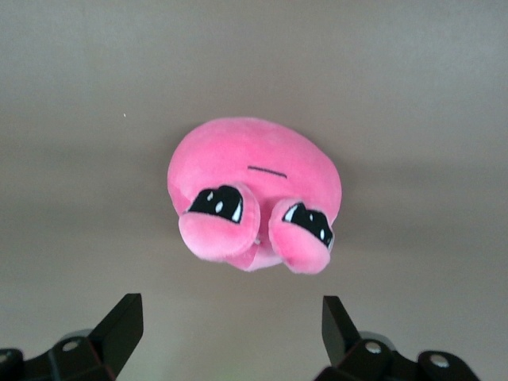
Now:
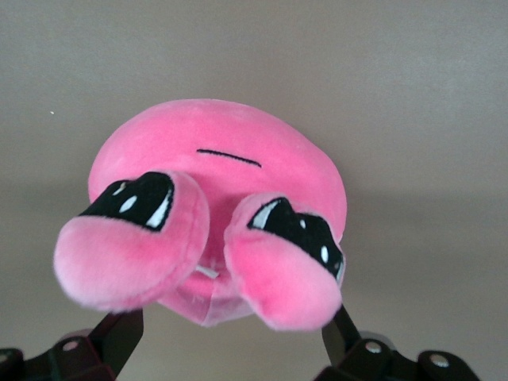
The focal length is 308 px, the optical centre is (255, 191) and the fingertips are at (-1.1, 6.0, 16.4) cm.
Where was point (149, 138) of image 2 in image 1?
[216, 157]
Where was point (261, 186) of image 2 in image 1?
[287, 191]
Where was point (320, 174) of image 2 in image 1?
[323, 178]
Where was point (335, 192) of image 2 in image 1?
[333, 188]
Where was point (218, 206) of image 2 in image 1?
[263, 204]
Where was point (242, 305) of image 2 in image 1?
[273, 259]
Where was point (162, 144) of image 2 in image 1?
[225, 162]
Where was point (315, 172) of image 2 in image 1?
[320, 177]
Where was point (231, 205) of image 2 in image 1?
[270, 204]
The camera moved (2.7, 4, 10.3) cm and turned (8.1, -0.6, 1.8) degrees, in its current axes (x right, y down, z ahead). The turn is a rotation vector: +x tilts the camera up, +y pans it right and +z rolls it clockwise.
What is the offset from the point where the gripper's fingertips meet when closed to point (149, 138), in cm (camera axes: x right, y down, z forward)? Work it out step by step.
Same point in image 1: (216, 157)
Lens distortion: small
Corrected for the turn = (216, 157) rotated by (-8.1, 0.6, -1.8) degrees = (219, 202)
Shift in x = 219 - 149 = 70 px
Pixels from centre = 219 - 255 = -36 px
Depth = (focal length * move right - pixels from centre * move ahead) / shift = (308 * 2.7 - (-36) * 10.3) / 70 = (831.6 - (-370.8)) / 70 = 1202.4 / 70 = 17.2 cm
Right of the camera = (x - centre x) * depth / focal length = (149 - 255) * 17.2 / 308 = -5.9 cm
Down from the camera = (y - centre y) * depth / focal length = (138 - 191) * 17.2 / 308 = -3.0 cm
Offset = (right, down, depth) - fingertips = (-5.9, -3.0, 17.2) - (-1.1, 6.0, 16.4) = (-4.8, -9.0, 0.8) cm
Would the fingertips close on that exact spot? no
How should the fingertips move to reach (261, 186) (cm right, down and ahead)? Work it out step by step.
Same point in image 1: (287, 191)
Lens distortion: small
Corrected for the turn = (287, 191) rotated by (-8.1, 0.6, -1.8) degrees = (291, 234)
Shift in y = 234 - 186 = 48 px
Pixels from centre = 234 - 191 = 43 px
Depth = (focal length * move down - pixels from centre * move ahead) / shift = (308 * 4 - 43 * 10.3) / 48 = (1232 - 442.9) / 48 = 789.1 / 48 = 16.4 cm
Right of the camera = (x - centre x) * depth / focal length = (261 - 255) * 16.4 / 308 = 0.3 cm
Down from the camera = (y - centre y) * depth / focal length = (186 - 191) * 16.4 / 308 = -0.3 cm
Offset = (right, down, depth) - fingertips = (0.3, -0.3, 16.4) - (-1.1, 6.0, 16.4) = (1.4, -6.3, 0.0) cm
Would the fingertips close on that exact spot? no
